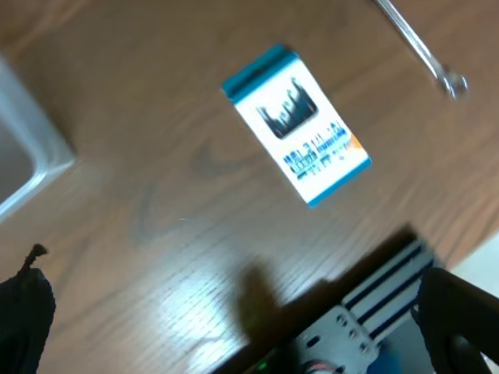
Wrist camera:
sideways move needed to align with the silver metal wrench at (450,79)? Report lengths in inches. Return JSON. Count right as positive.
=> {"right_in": 8.6}
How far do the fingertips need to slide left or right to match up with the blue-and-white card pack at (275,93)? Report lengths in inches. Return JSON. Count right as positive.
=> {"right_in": 1.6}
